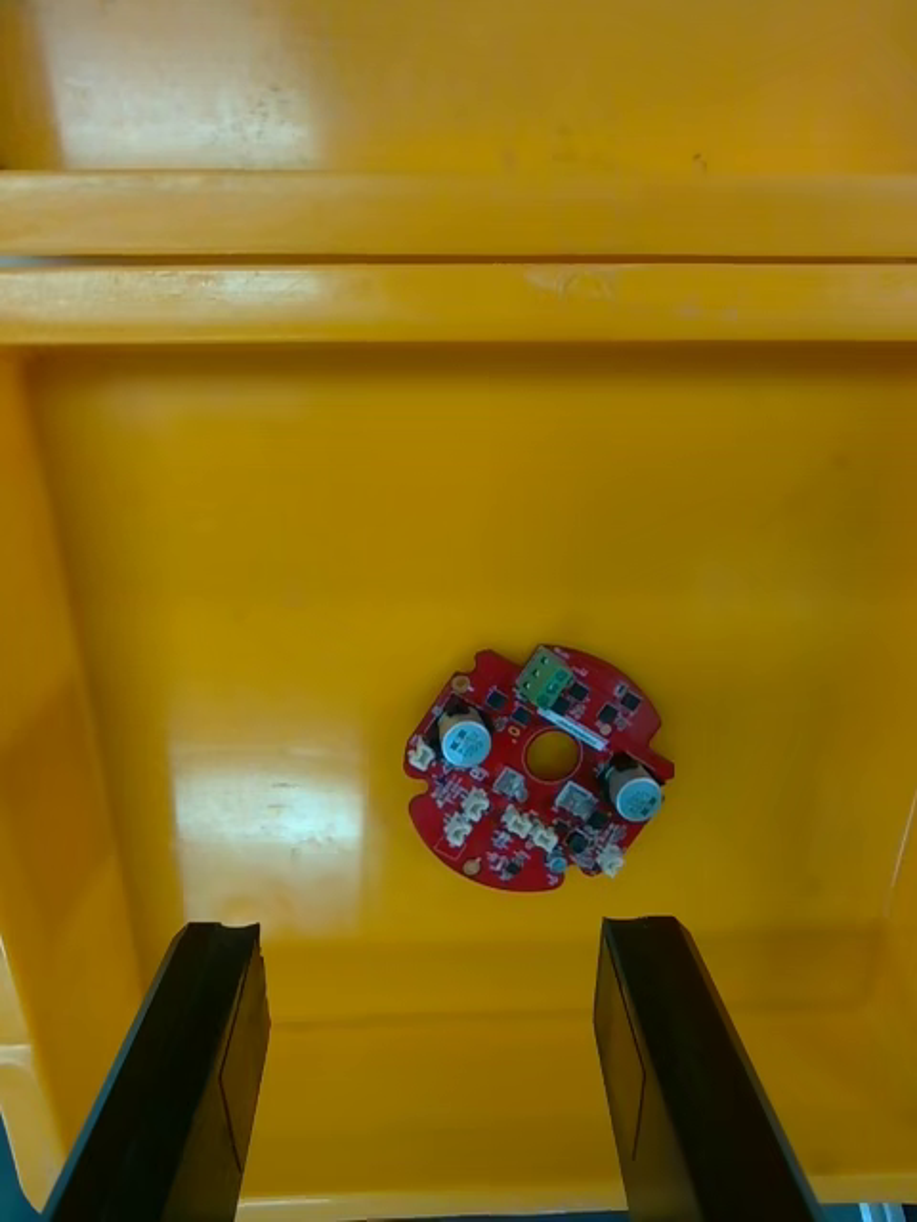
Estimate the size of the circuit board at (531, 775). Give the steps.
True size ~ 9.0 cm
Edge pixels: (468, 877), (602, 662)
Apparent size = sqrt((602 - 468)**2 + (877 - 662)**2) = 253 px
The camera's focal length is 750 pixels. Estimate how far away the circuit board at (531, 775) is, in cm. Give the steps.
Depth = focal length * true size / apparent size = 750 * 9.0 / 253 = 26.7 cm
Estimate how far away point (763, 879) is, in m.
0.292
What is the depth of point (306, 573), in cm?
24.1
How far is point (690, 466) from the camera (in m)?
0.232
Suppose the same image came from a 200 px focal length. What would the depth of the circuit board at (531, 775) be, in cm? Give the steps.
Depth = focal length * true size / apparent size = 200 * 9.0 / 253 = 7.1 cm
